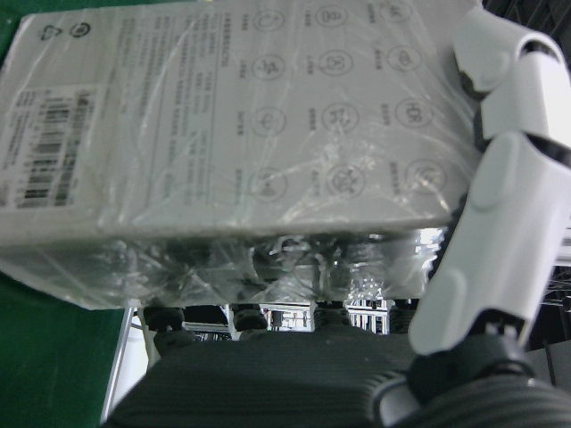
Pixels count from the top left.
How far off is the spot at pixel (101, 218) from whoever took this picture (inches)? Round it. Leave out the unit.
4
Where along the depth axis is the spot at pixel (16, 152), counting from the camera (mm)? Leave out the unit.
116
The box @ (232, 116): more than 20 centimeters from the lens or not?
no
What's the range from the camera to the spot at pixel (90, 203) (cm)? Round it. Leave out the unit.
11
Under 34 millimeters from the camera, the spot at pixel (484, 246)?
no
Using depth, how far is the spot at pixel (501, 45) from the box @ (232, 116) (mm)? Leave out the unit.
69
